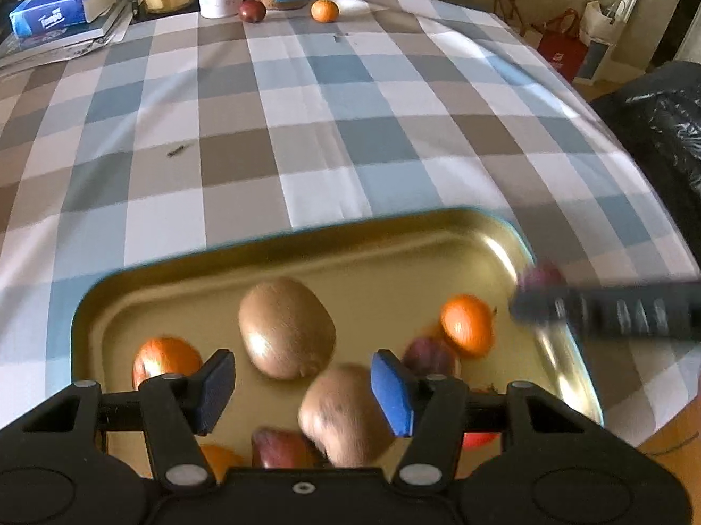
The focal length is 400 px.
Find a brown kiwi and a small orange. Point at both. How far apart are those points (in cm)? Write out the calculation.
Brown kiwi: at (285, 325), depth ≈ 20.7 cm
Small orange: at (466, 318), depth ≈ 22.2 cm
Difference in the image plane ≈ 10.6 cm
Depth difference = 22.2 - 20.7 = 1.5 cm
Distance = √(difference in the image plane² + depth difference²) = √(10.6² + 1.5²) = 10.7 cm
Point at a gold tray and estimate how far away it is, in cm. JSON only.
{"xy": [383, 277], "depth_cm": 27.3}
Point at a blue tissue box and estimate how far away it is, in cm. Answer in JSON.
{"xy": [76, 4], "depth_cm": 42.7}
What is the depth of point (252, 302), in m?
0.218
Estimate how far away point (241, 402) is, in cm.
22.6
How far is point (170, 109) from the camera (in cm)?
36.7
